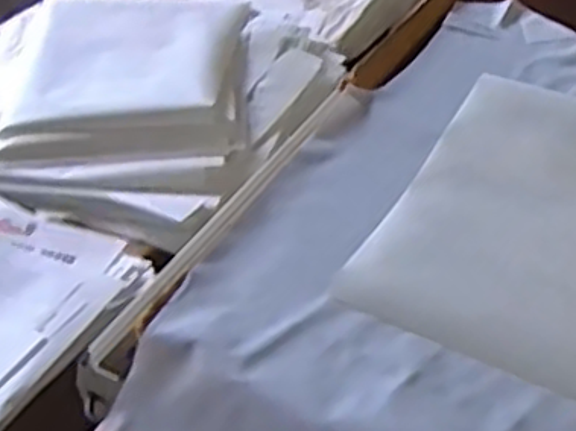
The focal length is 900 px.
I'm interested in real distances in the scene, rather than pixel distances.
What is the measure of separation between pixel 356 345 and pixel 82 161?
59.2 centimetres

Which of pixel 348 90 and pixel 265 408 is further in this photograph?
pixel 348 90

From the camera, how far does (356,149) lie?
0.868m

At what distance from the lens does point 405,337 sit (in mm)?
697

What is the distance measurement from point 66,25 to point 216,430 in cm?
82.2

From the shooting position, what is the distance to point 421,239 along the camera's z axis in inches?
30.14

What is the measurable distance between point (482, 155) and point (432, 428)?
30.6 centimetres

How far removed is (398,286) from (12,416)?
410mm

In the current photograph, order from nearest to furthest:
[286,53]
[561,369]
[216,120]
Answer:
[561,369] < [216,120] < [286,53]

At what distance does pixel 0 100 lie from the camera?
1.279 m

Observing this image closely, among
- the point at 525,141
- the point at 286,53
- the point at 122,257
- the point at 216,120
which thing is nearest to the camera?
the point at 525,141

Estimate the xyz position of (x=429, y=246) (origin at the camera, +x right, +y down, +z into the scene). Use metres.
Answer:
(0.120, 0.027, 0.758)

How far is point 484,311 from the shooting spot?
708 mm

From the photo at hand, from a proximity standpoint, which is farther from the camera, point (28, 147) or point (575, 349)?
point (28, 147)

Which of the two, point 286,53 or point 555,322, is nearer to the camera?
point 555,322

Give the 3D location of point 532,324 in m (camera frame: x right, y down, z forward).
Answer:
(0.194, 0.086, 0.697)

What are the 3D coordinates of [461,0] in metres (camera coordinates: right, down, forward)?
(0.201, -0.250, 1.035)

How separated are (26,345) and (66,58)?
1.647ft

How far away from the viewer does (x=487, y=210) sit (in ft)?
2.591

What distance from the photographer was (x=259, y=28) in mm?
1335

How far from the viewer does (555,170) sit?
0.819 meters

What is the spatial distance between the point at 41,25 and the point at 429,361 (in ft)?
3.012

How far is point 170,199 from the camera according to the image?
1118 millimetres
